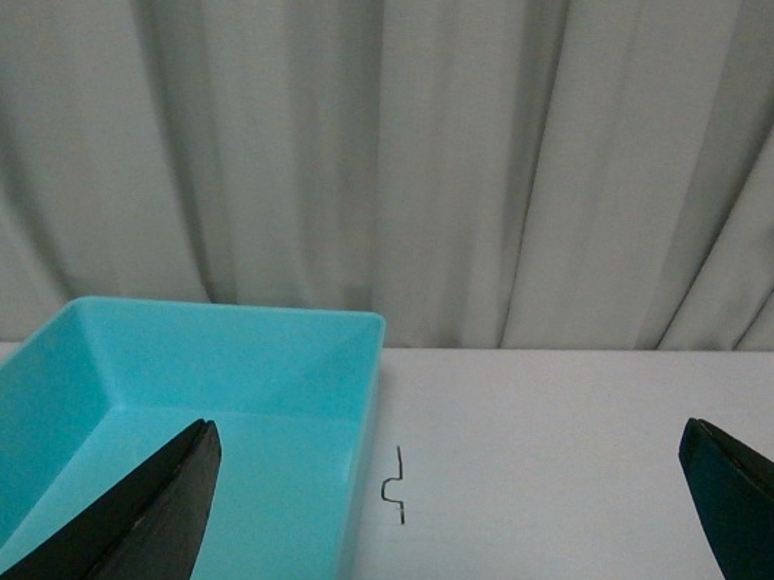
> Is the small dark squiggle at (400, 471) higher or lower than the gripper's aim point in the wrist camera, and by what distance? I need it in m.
Down: 0.251 metres.
